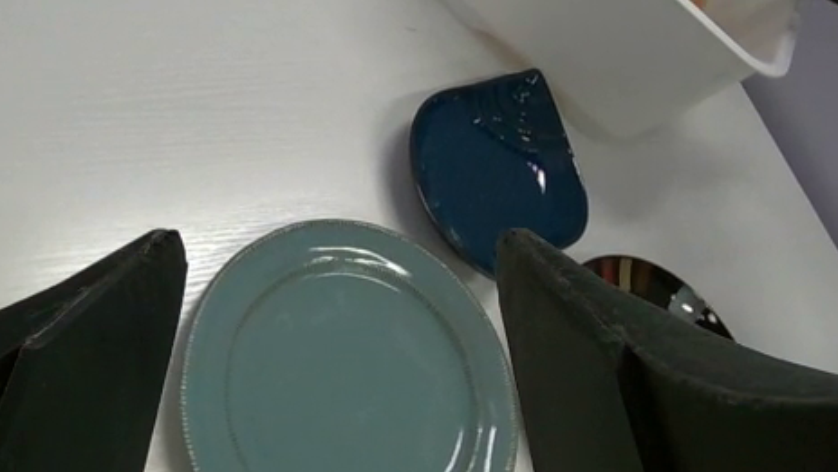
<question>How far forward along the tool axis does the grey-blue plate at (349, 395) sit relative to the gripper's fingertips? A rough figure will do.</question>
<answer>0.08 meters</answer>
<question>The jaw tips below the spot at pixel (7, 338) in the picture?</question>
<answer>no</answer>
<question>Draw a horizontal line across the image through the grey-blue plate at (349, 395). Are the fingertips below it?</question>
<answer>no</answer>
